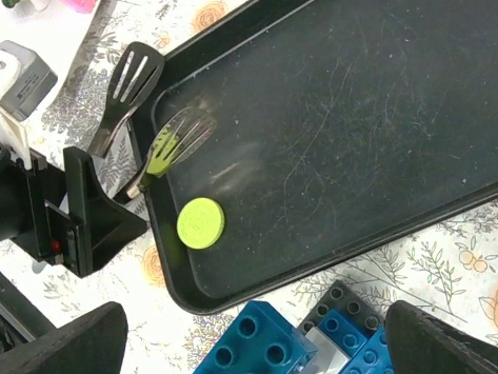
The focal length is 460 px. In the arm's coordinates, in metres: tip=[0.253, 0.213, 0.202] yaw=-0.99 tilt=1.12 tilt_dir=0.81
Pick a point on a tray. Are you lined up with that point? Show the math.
Tray: pixel (400, 105)
Going straight down, the gripper lands at: (372, 326)
Error right in the picture ≈ 0.027 m
Error up in the picture ≈ 0.164 m
Picture right, in the arm's axes = (cos(yaw), sin(yaw)) = (cos(-0.99), sin(-0.99)) = (0.549, -0.836)
Picture up, in the arm's axes = (-sin(yaw), cos(yaw)) = (0.836, 0.549)
Move = error right × picture right + error up × picture up = 0.027 × (0.549, -0.836) + 0.164 × (0.836, 0.549) = (0.152, 0.067) m
New position = tip + move = (0.253, 0.213) + (0.152, 0.067) = (0.405, 0.280) m
Length of the move = √(0.152² + 0.067²) = 0.166 m
Lined up (within 0.02 m)? 0.166 ≥ 0.02, so no
